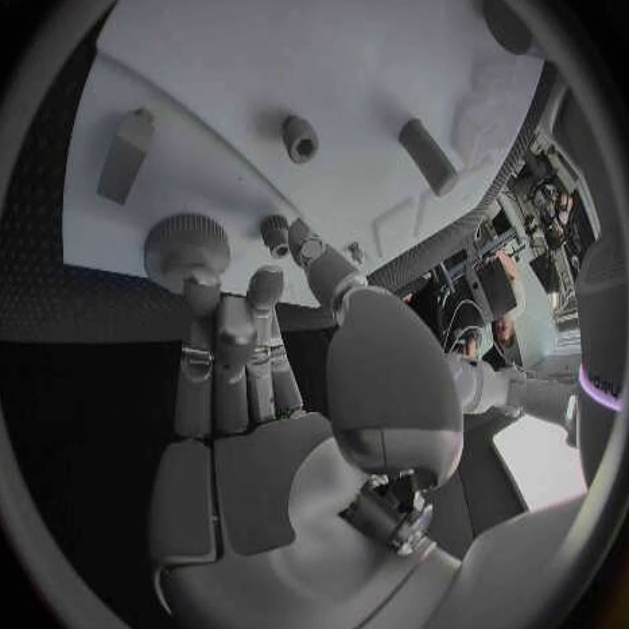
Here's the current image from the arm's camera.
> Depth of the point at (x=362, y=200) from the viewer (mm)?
136 millimeters
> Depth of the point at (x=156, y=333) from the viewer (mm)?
178 millimeters
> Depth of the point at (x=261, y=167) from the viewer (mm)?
72 millimeters
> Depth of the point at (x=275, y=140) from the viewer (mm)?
64 millimeters
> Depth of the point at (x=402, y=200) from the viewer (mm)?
160 millimeters
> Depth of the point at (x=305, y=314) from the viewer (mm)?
422 millimeters
